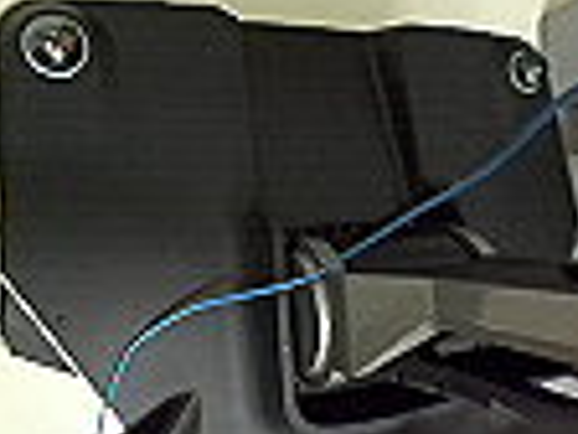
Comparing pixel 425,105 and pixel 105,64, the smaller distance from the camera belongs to pixel 105,64.
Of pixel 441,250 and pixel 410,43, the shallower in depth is pixel 441,250.
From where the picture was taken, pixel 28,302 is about three hundred sixty-eight millimetres away.
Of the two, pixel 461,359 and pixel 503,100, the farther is pixel 503,100.
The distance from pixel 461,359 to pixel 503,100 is three hundred seventy-five millimetres.
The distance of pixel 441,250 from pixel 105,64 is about three hundred thirty-nine millimetres.
